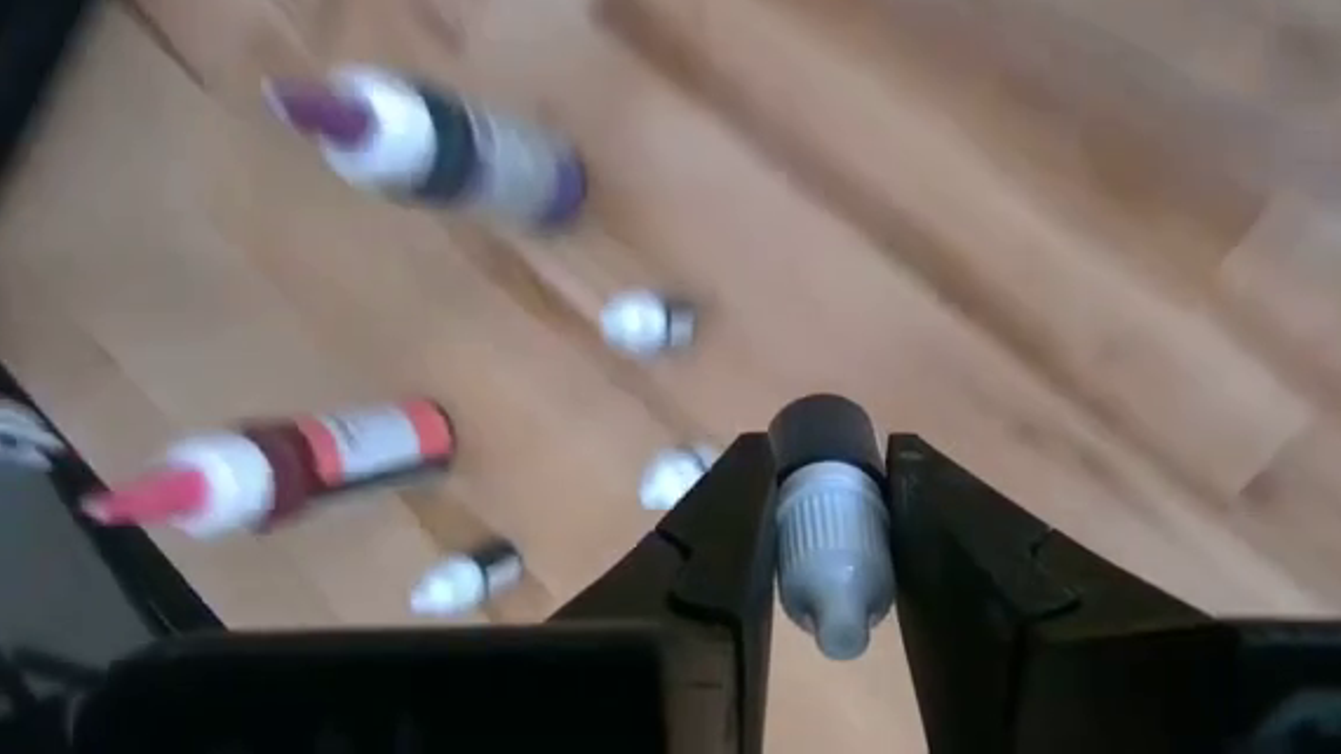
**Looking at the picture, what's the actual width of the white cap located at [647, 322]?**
2.1 centimeters

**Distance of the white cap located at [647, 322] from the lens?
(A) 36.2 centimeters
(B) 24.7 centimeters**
(B)

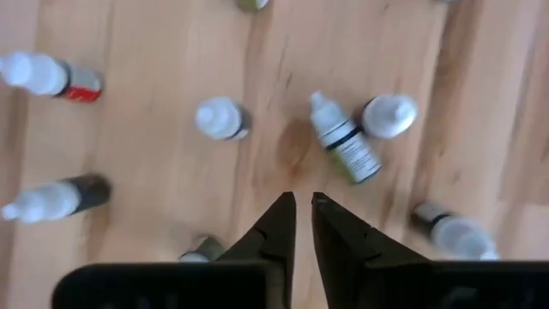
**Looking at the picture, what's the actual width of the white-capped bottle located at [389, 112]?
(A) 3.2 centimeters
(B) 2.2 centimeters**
(B)

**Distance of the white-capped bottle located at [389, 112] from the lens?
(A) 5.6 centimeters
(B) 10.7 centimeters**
(B)

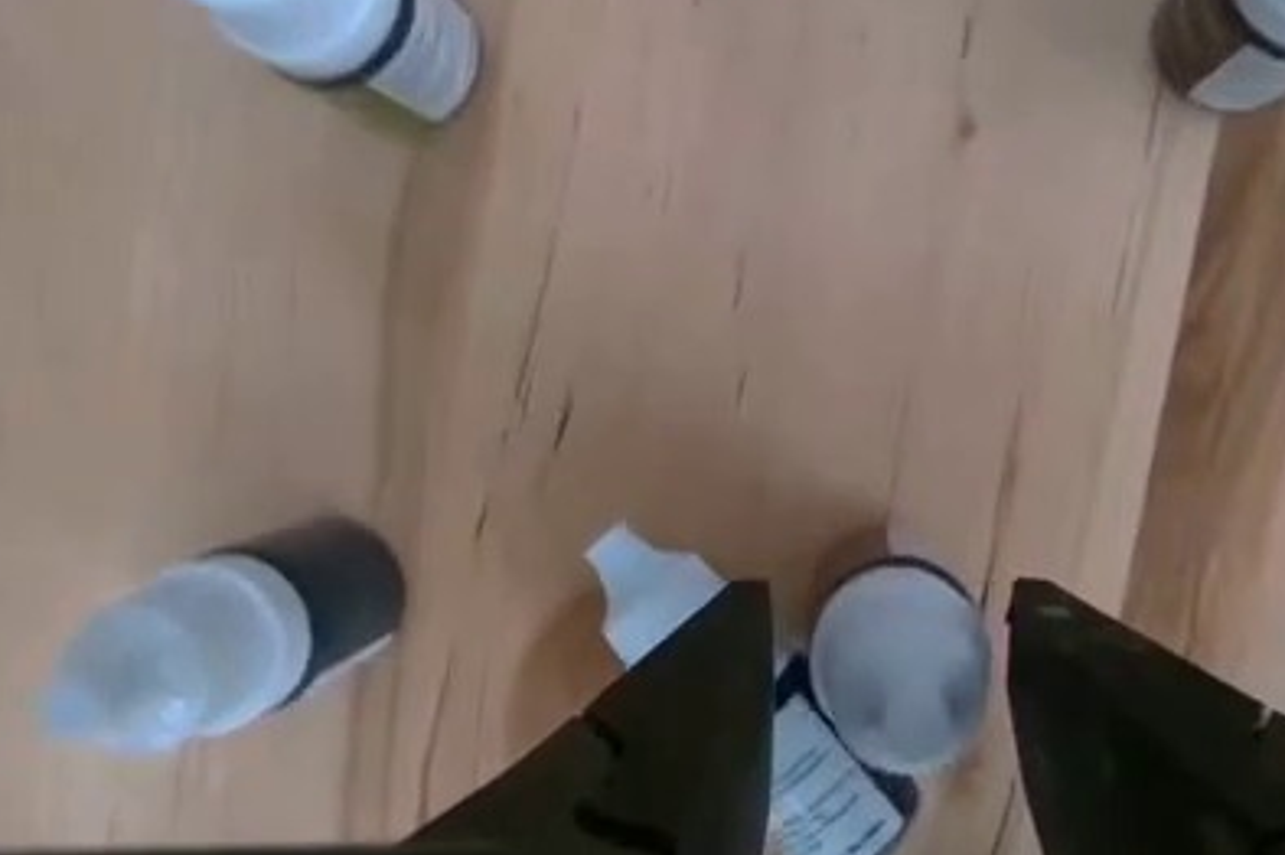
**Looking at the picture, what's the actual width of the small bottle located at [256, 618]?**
1.7 centimeters

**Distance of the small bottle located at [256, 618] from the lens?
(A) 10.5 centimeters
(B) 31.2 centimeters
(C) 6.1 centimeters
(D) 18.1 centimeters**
(A)

